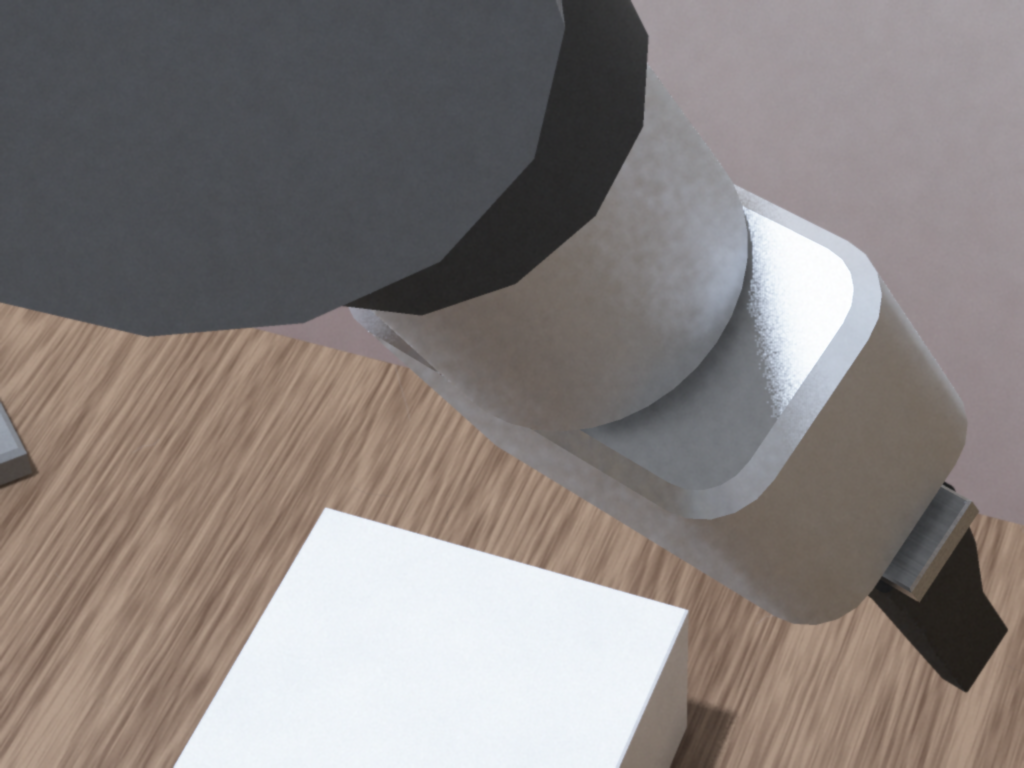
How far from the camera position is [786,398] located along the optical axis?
14.59 inches

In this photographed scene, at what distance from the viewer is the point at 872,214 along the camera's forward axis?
105.4 cm

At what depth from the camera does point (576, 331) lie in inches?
13.88

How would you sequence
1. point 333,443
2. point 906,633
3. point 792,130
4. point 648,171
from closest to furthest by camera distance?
point 648,171 < point 906,633 < point 333,443 < point 792,130

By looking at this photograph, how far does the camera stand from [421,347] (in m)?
0.363

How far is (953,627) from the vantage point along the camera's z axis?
18.71 inches

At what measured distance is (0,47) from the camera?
0.255 meters

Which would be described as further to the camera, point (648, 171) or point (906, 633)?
point (906, 633)

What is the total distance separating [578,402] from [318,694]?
367 millimetres

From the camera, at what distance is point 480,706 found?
2.350 feet

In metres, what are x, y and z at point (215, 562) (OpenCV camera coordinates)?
(-0.098, 0.059, 0.834)

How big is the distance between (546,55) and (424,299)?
75 mm

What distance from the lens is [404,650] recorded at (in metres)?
0.731

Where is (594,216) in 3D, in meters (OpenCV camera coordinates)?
(0.011, -0.022, 0.329)

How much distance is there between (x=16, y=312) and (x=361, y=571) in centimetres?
23.0

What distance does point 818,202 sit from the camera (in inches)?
41.74

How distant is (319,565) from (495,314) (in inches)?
16.50

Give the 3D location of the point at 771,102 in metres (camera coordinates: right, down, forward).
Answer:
(0.106, -0.115, 1.031)

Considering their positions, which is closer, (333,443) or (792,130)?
(333,443)

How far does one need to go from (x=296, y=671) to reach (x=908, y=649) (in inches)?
7.86

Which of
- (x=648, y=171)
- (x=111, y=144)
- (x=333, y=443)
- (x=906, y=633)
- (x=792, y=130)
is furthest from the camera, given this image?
(x=792, y=130)

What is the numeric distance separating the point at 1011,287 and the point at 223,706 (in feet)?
1.513
